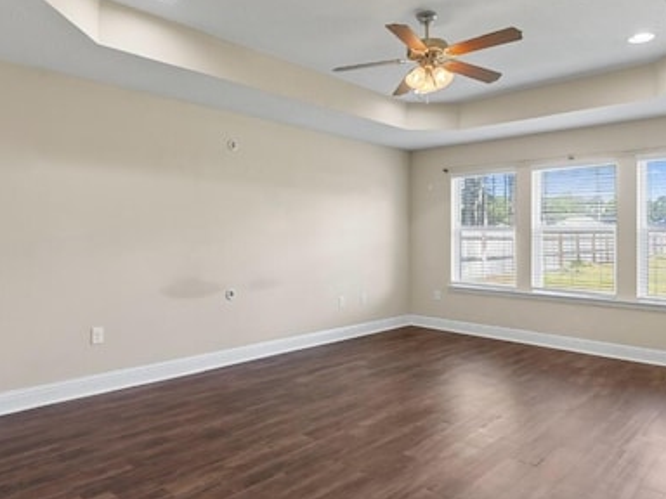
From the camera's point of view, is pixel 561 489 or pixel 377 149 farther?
pixel 377 149

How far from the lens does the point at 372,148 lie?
6.42 m

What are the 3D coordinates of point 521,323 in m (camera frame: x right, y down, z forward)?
(2.20, 0.85, 5.94)

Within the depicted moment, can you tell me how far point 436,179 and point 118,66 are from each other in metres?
4.26

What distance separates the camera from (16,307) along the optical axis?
12.0 ft

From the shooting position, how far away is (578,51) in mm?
3952

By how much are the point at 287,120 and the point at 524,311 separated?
346 cm

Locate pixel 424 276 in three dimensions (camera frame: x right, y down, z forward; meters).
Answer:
(1.24, 0.36, 6.90)

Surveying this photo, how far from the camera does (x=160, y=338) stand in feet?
14.6

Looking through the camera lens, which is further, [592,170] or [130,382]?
[592,170]

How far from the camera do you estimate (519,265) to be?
597 cm

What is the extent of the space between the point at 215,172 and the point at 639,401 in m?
4.00

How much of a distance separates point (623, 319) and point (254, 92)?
4.26m

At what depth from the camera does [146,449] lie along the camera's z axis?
302 cm

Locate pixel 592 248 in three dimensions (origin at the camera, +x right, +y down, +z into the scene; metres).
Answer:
(2.81, -0.01, 5.46)

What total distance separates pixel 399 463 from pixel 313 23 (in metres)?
2.87

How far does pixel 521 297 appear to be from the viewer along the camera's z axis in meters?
5.95

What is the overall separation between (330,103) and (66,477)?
11.6ft

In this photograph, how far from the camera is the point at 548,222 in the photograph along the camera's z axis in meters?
5.80

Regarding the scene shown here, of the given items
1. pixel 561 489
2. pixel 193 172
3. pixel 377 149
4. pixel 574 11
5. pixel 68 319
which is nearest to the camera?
pixel 561 489

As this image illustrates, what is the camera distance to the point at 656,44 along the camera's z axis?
12.5 feet

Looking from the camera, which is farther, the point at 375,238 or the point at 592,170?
the point at 375,238

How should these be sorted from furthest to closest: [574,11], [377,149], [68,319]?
[377,149] > [68,319] > [574,11]
